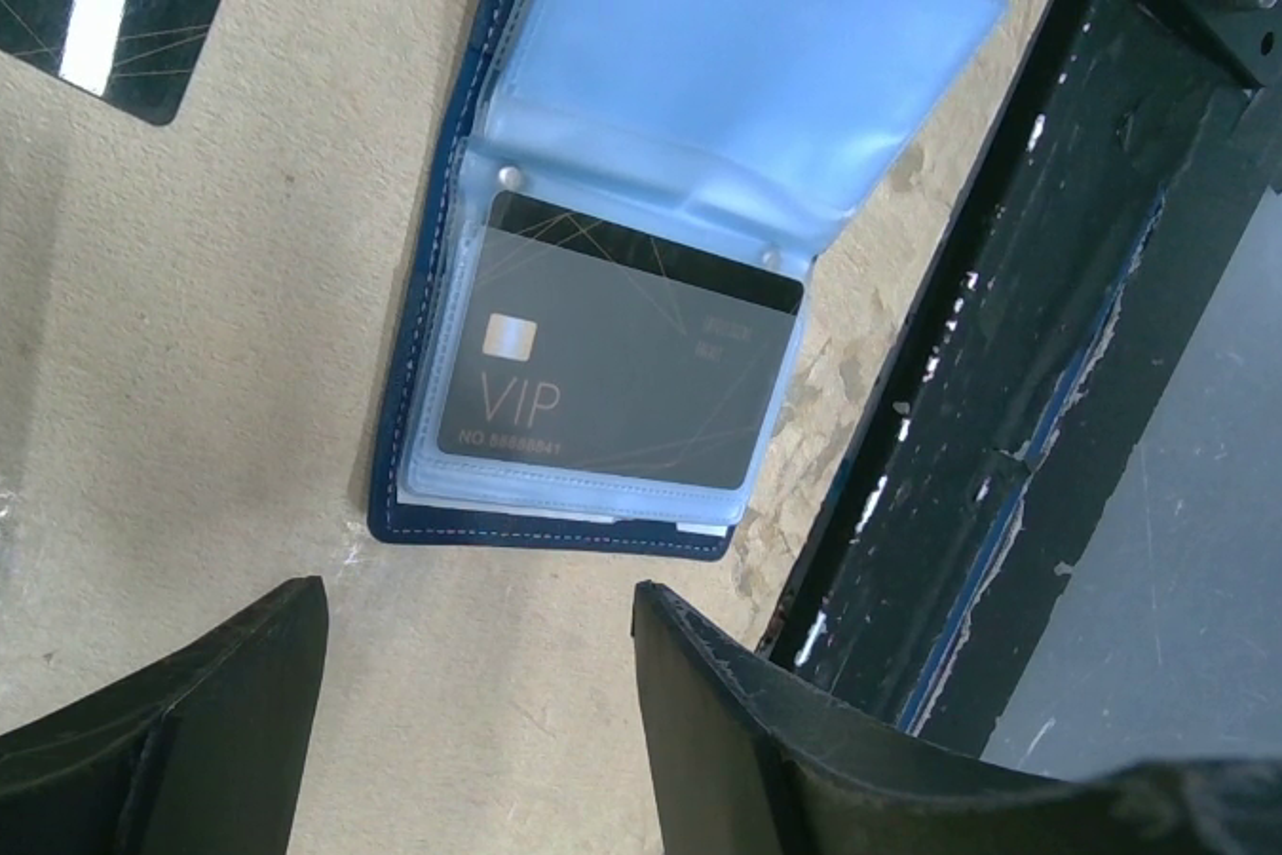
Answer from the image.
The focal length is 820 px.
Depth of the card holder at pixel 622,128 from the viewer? 163 millimeters
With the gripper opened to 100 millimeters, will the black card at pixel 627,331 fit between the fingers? yes
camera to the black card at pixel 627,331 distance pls 180 millimeters
